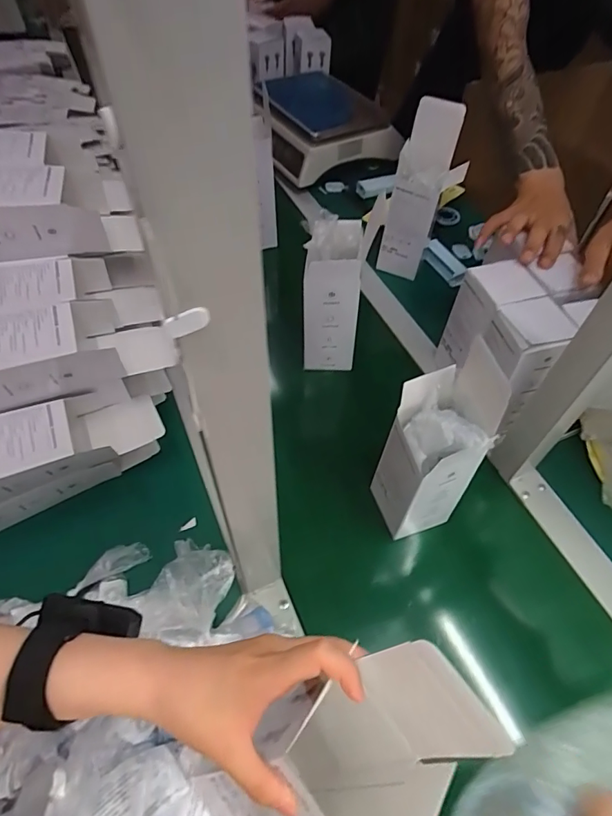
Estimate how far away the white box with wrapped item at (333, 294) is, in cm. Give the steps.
Endpoints: (334, 216), (327, 371)
Actual size: about 20.8 cm
Size in pixels = sqrt((334 - 327)^2 + (371 - 216)^2) = 155 px
Focal length: about 460 px
Depth = focal length * actual size / size in pixels = 460 * 20.8 / 155 = 61.7 cm
